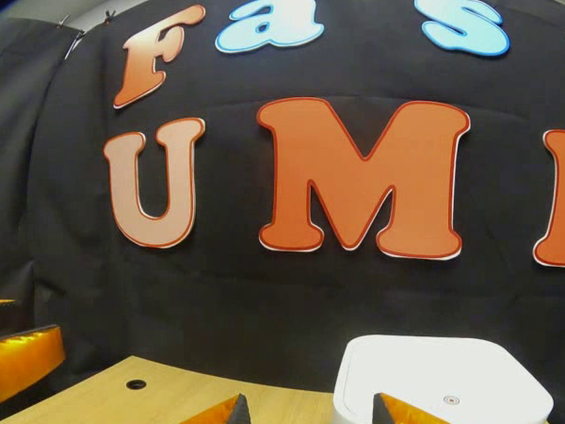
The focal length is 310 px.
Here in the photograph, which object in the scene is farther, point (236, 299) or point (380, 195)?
point (236, 299)

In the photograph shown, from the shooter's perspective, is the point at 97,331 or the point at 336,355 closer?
the point at 336,355

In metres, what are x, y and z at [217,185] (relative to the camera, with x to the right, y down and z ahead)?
(-0.114, -0.056, 0.522)

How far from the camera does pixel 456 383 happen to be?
0.187 meters

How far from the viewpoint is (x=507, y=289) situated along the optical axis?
0.394 meters

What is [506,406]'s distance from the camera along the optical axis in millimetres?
133

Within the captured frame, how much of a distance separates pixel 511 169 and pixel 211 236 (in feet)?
1.740

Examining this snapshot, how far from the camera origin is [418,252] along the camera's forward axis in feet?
1.412

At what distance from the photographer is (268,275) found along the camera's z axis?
516 mm

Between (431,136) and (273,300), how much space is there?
1.342 ft

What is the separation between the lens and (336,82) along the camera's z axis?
0.446 meters

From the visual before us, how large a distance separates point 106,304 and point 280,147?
23.23 inches

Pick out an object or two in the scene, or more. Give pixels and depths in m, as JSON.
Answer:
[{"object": "white garbage bin", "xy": [441, 402], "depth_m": 0.162}]

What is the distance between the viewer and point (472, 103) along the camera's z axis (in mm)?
387

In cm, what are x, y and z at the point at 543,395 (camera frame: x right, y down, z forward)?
(21.3, 15.3, 12.9)

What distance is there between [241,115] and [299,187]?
0.580ft

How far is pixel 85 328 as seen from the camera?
23.75 inches
